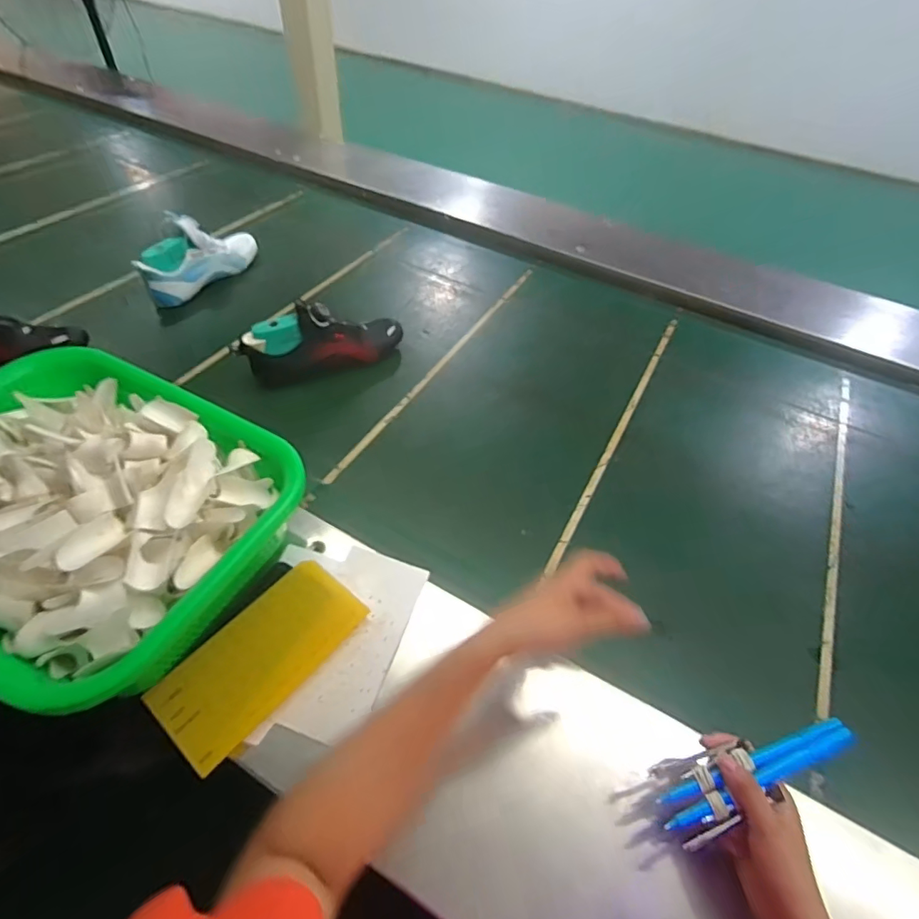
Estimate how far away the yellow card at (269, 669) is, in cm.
49.6
